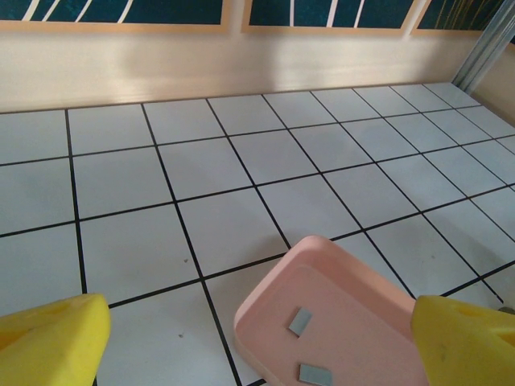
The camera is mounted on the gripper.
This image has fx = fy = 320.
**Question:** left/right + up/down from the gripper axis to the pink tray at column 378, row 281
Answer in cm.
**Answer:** Right: 11.1 cm, down: 13.0 cm

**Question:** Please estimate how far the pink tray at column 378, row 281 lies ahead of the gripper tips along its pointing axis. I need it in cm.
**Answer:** 15.8 cm

